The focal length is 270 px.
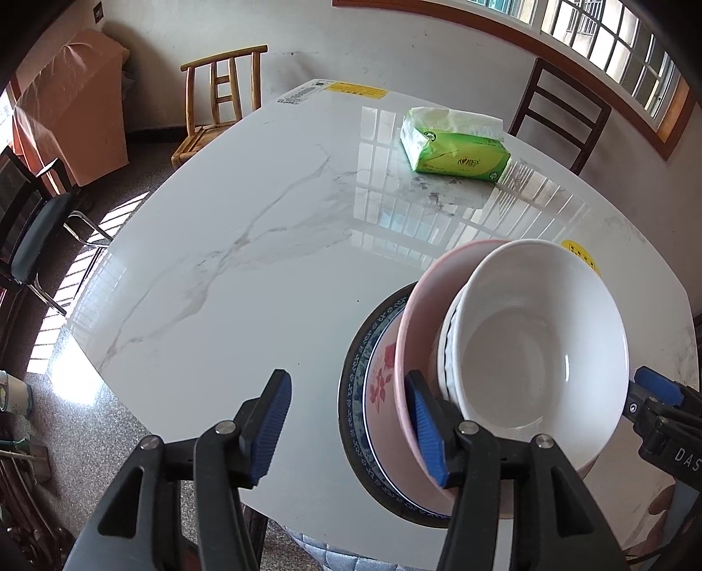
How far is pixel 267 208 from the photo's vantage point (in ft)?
0.92

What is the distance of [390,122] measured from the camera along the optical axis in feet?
1.25

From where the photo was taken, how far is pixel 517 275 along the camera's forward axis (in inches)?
4.97

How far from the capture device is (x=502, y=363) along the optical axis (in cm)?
13.5

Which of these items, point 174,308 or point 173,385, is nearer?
point 173,385

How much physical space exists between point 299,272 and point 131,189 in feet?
5.89

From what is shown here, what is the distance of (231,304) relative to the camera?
0.749 feet

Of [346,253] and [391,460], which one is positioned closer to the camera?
[391,460]

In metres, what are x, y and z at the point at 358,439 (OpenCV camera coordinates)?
(0.008, 0.087, 0.158)

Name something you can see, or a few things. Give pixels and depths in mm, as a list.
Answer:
- pink bowl (432, 286): 127 mm
- green tissue pack (456, 149): 275 mm
- dark blue-rimmed plate (358, 352): 182 mm
- white ribbed bowl (540, 343): 137 mm
- white marble table (220, 264): 246 mm

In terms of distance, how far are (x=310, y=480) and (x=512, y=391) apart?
15.4 cm

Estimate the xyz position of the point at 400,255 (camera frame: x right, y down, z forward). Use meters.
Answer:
(0.053, -0.047, 0.256)

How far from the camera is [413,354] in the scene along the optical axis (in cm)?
12.0

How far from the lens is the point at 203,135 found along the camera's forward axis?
0.92 metres

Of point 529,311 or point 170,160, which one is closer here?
point 529,311

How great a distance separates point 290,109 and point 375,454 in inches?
21.09

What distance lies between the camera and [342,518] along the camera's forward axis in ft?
0.51

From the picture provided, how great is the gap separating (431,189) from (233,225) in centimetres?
24.1
